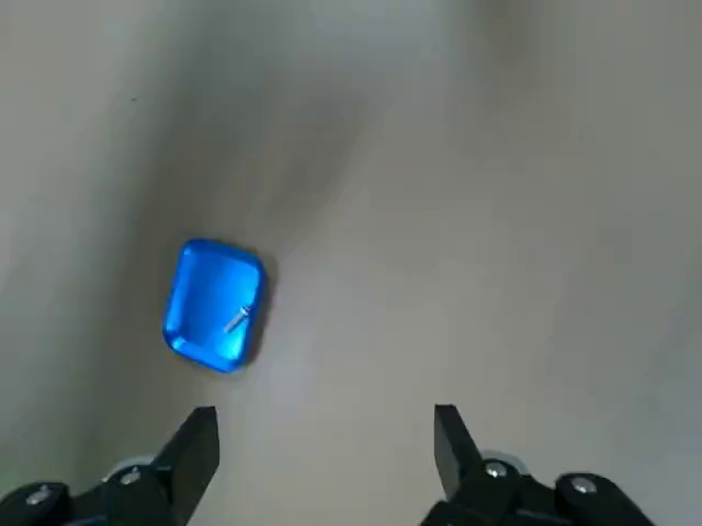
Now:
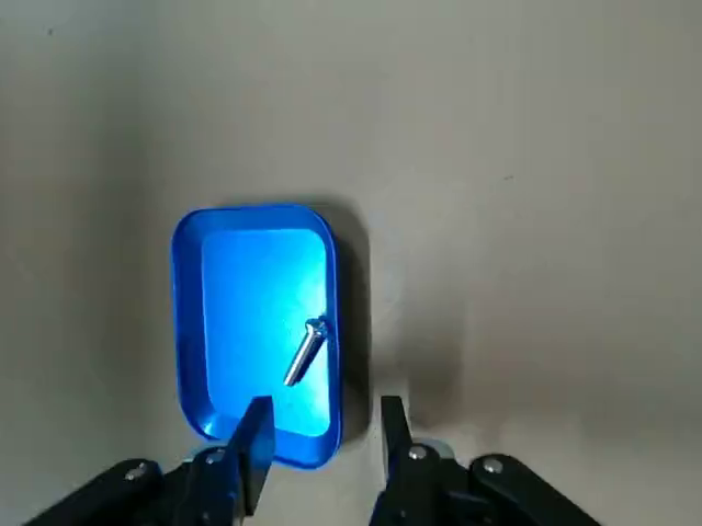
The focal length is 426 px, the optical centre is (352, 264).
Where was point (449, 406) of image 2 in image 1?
[296, 362]
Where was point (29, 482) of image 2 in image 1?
[32, 363]
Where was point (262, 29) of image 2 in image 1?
[260, 170]
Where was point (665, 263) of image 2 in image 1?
[380, 325]
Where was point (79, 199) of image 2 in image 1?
[126, 206]
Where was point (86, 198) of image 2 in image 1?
[131, 207]
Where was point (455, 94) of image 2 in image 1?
[331, 238]
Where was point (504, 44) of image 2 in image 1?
[352, 227]
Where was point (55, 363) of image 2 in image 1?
[77, 294]
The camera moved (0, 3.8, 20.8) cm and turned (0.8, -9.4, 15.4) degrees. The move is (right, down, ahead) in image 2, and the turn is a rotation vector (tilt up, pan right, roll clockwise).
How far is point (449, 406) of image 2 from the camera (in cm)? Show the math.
In image 1: (296, 362)
Lens distortion: small
Corrected for the turn = (296, 362) rotated by (-0.8, 9.4, -15.4) degrees = (394, 370)
Disparity in x = 394 - 449 = -55 px
Pixels from centre = 394 - 352 = 42 px
Depth = (focal length * move right - pixels from centre * move ahead) / disparity = (426 * 0 - 42 * 20.8) / (-55) = (0 - 873.6) / (-55) = -873.6 / (-55) = 15.9 cm
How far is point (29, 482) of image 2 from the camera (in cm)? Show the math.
In image 1: (32, 363)
Lens distortion: small
Corrected for the turn = (32, 363) rotated by (-0.8, 9.4, -15.4) degrees = (162, 425)
Disparity in x = 162 - 29 = 133 px
Pixels from centre = 162 - 352 = -190 px
Depth = (focal length * move right - pixels from centre * move ahead) / disparity = (426 * 0 - (-190) * 20.8) / 133 = (0 - (-3952)) / 133 = 3952 / 133 = 29.7 cm
